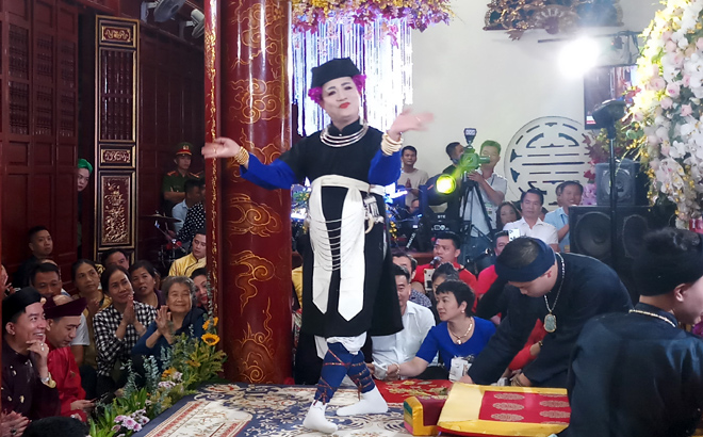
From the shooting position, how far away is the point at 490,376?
3.42 m

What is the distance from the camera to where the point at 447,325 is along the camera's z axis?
4.14 meters

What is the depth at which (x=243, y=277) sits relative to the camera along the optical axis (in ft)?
13.8

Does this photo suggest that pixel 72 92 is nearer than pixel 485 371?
No

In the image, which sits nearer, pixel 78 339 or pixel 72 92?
pixel 78 339

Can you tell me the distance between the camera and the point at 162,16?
7691 mm

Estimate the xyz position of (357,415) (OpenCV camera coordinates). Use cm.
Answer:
(2, 83, 353)

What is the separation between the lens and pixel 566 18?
9188mm

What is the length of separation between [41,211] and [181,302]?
2.55 meters

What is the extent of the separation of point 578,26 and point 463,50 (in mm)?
1286

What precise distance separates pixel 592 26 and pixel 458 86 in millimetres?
1607

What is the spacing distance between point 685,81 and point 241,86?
6.99 ft

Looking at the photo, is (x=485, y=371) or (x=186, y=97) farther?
(x=186, y=97)

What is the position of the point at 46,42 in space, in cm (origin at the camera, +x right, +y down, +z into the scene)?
(-233, -135, 635)

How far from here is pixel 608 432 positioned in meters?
2.21

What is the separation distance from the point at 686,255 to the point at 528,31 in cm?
756

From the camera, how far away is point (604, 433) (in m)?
2.21

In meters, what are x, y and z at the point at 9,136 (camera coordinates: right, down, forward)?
(-2.40, -0.57, 5.83)

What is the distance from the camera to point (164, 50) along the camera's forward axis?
27.7 ft

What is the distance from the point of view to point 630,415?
2.17 meters

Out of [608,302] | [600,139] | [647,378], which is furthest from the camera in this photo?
[600,139]

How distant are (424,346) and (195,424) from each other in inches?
49.5

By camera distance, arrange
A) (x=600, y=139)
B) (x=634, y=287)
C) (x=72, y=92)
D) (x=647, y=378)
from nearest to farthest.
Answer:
(x=647, y=378)
(x=634, y=287)
(x=72, y=92)
(x=600, y=139)
